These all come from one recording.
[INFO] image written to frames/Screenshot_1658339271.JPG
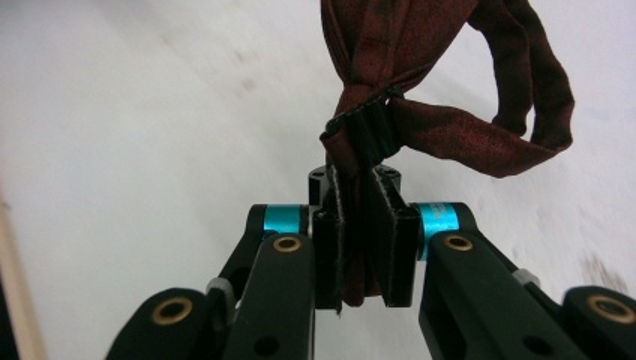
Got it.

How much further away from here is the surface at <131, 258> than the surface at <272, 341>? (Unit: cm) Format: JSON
{"estimate_cm": 12.0}
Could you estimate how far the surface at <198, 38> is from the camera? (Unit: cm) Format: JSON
{"estimate_cm": 25.7}
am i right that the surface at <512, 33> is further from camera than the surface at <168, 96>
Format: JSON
{"estimate": false}
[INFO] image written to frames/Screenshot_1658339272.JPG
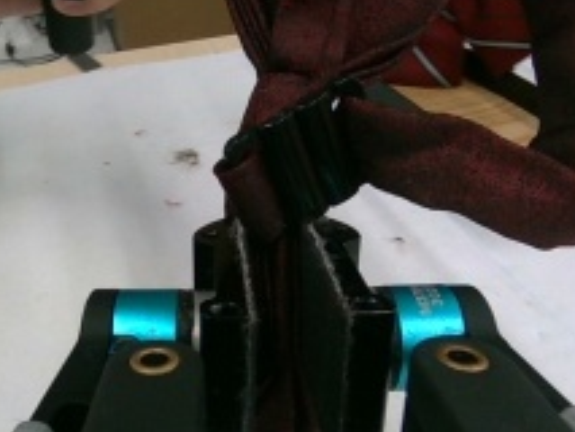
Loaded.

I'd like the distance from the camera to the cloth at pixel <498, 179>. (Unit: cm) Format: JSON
{"estimate_cm": 9.2}
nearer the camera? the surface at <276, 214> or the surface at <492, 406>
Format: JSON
{"estimate": "surface at <492, 406>"}
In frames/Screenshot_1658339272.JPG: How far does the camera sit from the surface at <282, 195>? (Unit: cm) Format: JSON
{"estimate_cm": 9.5}
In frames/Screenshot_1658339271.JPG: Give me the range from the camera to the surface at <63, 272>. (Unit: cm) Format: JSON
{"estimate_cm": 16.6}
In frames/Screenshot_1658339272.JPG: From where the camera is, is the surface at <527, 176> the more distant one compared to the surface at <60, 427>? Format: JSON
{"estimate": true}
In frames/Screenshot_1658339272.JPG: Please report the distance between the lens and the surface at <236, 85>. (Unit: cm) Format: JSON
{"estimate_cm": 50.7}
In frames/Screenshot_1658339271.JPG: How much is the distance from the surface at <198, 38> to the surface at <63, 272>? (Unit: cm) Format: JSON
{"estimate_cm": 18.7}
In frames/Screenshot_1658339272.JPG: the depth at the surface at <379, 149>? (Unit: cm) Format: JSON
{"estimate_cm": 9.5}
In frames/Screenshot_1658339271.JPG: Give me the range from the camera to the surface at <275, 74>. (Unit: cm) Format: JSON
{"estimate_cm": 22.7}
